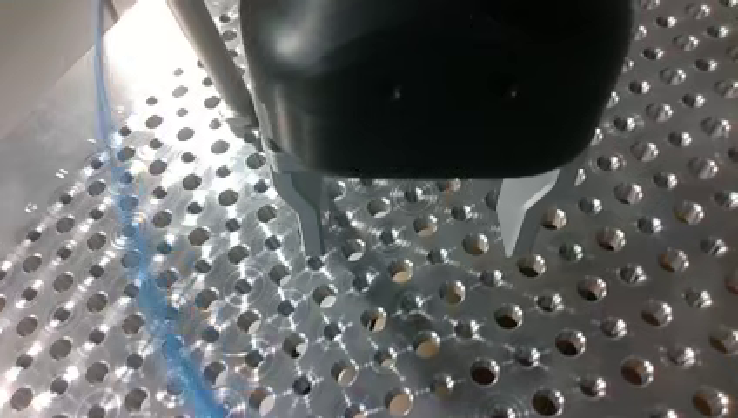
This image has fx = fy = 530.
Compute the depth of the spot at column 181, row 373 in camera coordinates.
18.4 cm
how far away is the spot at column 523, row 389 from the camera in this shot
16.2 cm
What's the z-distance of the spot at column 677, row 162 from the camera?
19.2 cm
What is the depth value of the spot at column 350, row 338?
18.0 cm
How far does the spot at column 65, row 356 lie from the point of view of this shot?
19.6 cm
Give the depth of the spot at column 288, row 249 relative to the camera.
20.2 cm
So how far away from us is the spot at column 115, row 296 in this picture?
20.4 cm
